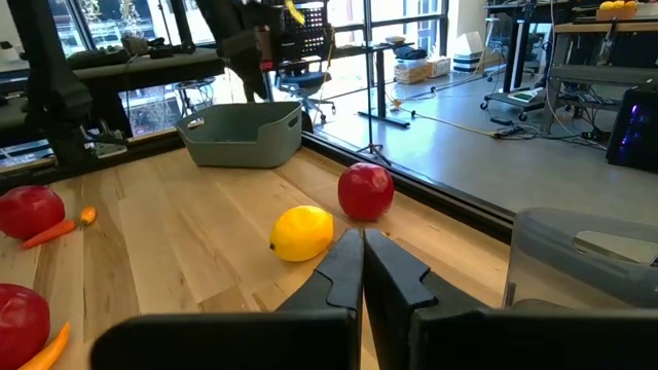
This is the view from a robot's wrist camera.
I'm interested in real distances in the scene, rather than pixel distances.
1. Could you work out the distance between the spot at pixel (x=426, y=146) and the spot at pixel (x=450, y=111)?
1.01 m
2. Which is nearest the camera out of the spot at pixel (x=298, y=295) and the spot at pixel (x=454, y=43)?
the spot at pixel (x=298, y=295)
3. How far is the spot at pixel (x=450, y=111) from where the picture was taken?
3.66 m
